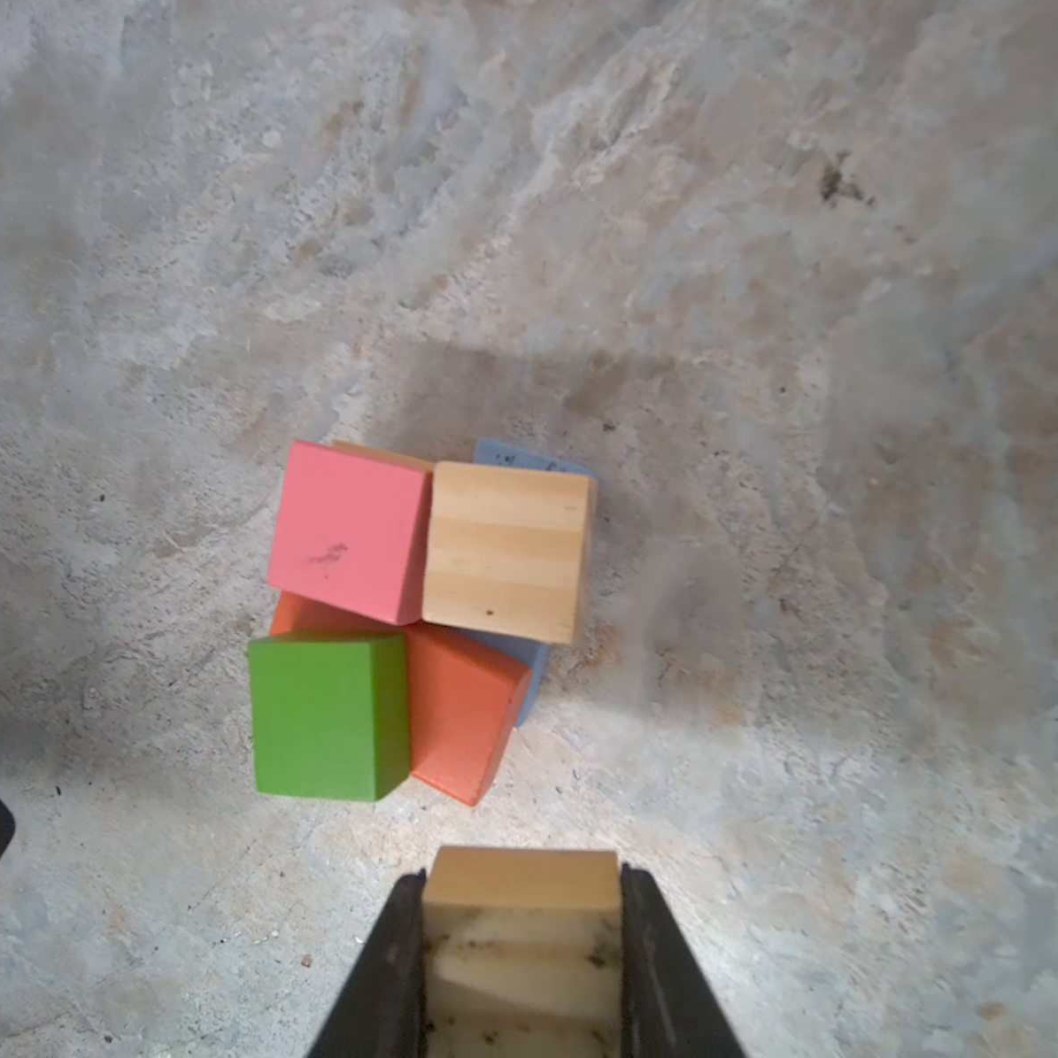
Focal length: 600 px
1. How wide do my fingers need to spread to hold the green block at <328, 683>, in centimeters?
About 3.2 centimeters.
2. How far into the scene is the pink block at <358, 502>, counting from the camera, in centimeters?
That's 11.9 centimeters.
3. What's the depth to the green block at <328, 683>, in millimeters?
121 millimeters from the camera.
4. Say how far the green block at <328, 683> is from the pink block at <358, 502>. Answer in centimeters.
Close to 3.5 centimeters.
